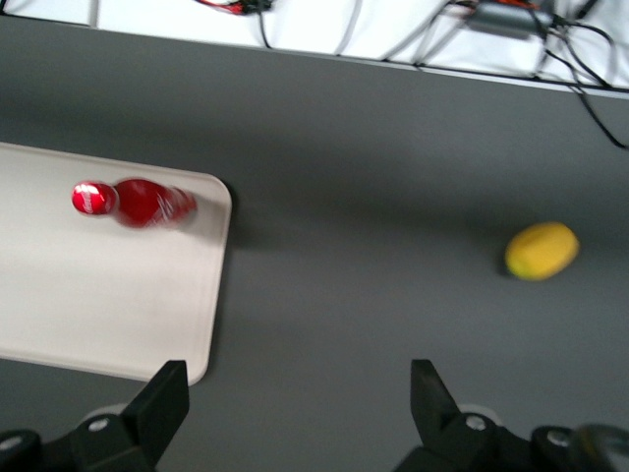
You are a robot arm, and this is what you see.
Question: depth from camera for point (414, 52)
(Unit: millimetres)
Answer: 484

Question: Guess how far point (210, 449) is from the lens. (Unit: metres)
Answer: 0.487

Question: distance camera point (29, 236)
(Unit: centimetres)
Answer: 48.2

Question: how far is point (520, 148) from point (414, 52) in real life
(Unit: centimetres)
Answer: 18.4

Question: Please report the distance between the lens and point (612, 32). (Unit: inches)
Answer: 19.0

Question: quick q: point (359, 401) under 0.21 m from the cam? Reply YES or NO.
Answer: NO

